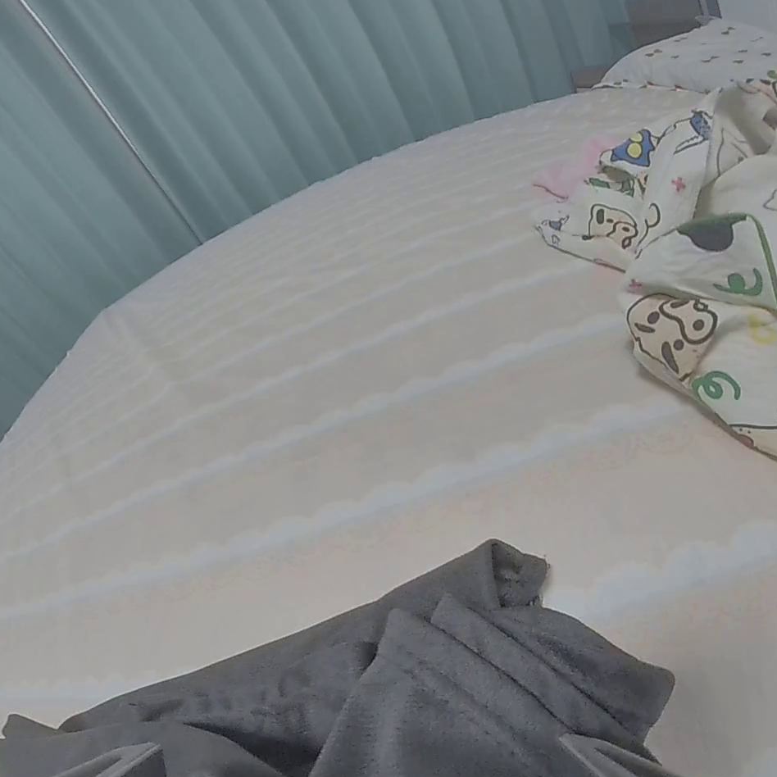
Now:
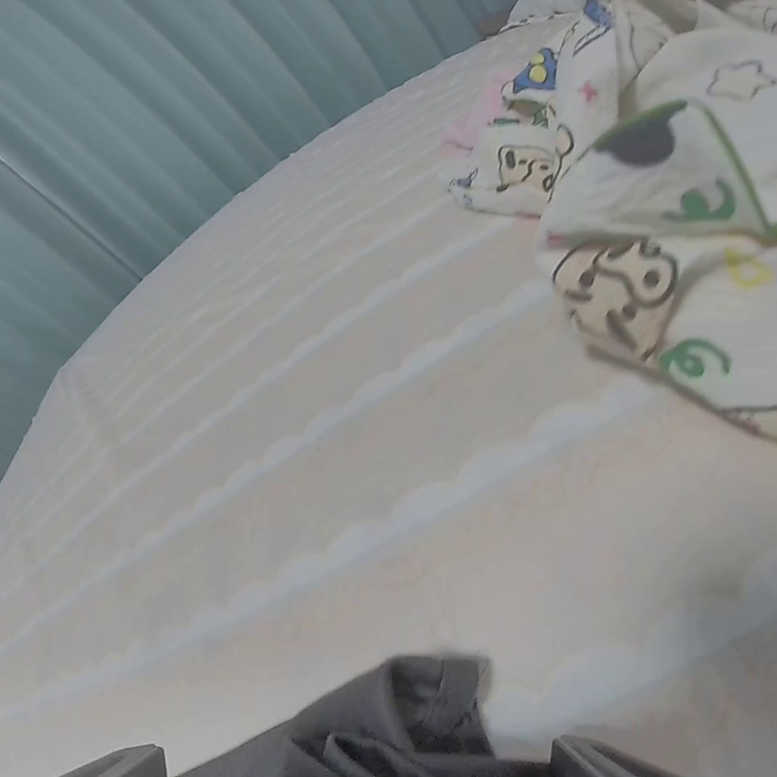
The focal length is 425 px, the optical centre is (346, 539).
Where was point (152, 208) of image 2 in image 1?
[227, 177]
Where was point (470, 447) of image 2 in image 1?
[541, 423]
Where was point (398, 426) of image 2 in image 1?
[483, 400]
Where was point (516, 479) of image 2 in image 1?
[576, 449]
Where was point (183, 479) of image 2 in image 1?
[265, 415]
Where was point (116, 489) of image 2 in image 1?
[184, 418]
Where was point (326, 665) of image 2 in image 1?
[410, 564]
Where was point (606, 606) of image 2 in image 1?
[637, 538]
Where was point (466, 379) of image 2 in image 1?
[542, 376]
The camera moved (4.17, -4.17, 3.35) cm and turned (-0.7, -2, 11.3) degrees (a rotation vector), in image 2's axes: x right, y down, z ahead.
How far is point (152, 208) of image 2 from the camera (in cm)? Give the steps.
Same point in image 1: (227, 177)
Lens distortion: too large to triangulate
Depth ≈ 105.3 cm
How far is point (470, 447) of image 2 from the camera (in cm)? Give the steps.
Same point in image 1: (541, 423)
Lens distortion: too large to triangulate
Depth ≈ 15.2 cm
